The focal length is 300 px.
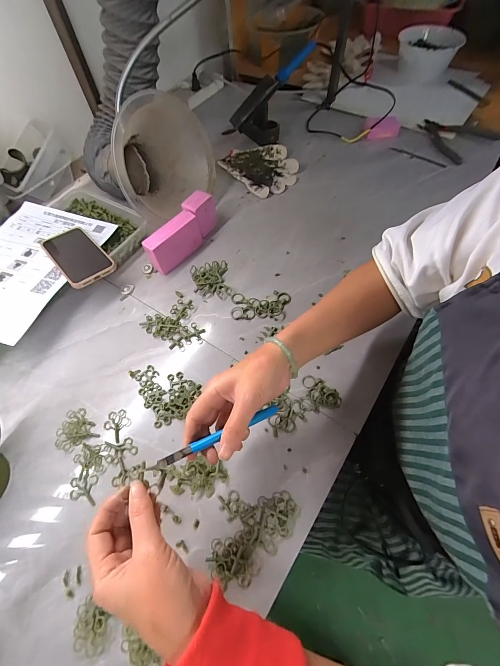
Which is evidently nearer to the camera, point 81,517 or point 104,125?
point 81,517

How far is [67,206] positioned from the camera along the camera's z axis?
640mm

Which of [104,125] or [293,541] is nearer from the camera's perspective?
[293,541]

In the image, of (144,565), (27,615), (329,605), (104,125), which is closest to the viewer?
(144,565)

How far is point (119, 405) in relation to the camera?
444mm

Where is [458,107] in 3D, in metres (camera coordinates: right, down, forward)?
(0.528, -0.571, 0.753)

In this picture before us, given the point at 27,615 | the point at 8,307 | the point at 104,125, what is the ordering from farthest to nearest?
the point at 104,125
the point at 8,307
the point at 27,615

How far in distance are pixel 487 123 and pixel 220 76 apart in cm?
78.6

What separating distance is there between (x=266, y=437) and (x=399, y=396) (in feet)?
0.626

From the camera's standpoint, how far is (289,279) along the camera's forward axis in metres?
0.539

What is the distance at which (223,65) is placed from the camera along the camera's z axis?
907 millimetres

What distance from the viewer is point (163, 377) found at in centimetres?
46.1

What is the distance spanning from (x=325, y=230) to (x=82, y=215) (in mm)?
501

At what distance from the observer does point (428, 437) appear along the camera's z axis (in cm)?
33.5

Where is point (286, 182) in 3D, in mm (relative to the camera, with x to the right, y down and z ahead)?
(82, -340, 673)

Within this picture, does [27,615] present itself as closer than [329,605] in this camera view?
Yes

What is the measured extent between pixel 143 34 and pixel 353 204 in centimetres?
51.7

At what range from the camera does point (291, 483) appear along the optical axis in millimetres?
378

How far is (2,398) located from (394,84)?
3.627 feet

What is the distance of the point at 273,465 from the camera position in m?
0.389

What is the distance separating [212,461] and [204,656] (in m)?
0.150

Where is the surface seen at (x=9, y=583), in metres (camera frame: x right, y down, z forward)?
(-0.278, 0.290, 0.345)

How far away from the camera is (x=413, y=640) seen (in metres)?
0.808
